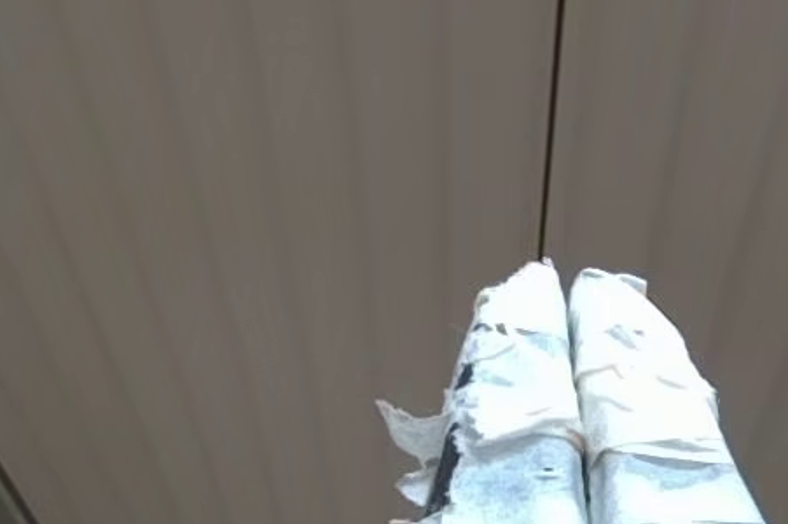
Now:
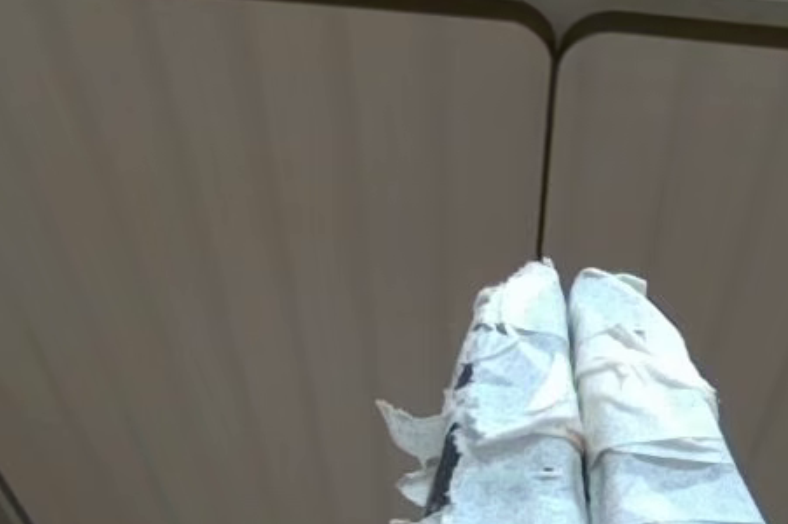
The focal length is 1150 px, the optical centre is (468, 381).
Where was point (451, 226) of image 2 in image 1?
[450, 58]
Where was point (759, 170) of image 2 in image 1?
out of view
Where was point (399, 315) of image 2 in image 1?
[391, 180]
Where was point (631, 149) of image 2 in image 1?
out of view
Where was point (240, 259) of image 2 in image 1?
[209, 111]
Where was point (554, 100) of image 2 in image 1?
out of view
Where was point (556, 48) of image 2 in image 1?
out of view
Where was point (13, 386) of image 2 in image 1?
out of view
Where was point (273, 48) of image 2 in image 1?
out of view
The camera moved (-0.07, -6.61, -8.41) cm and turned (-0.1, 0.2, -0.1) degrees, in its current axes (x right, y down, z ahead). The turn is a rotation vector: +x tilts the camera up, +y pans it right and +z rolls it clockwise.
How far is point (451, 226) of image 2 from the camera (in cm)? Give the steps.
Match in image 1: (450, 58)
Lens distortion: small
Without the rotation = (450, 58) rotated by (0.1, -0.2, 0.1) degrees = (447, 56)
Disparity in y = 56 - 226 = -170 px
Pixels from centre = 56 - 381 = -325 px
Depth = (focal length * move down - pixels from centre * move ahead) / disparity = (1150 * (-6.61) - (-325) * (-8.41)) / (-170) = (-7601.5 - 2733.25) / (-170) = -10334.75 / (-170) = 60.8 cm
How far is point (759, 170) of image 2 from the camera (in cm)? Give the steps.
Match in image 1: out of view, so can't triangulate
Depth by eye: about 54.5 cm
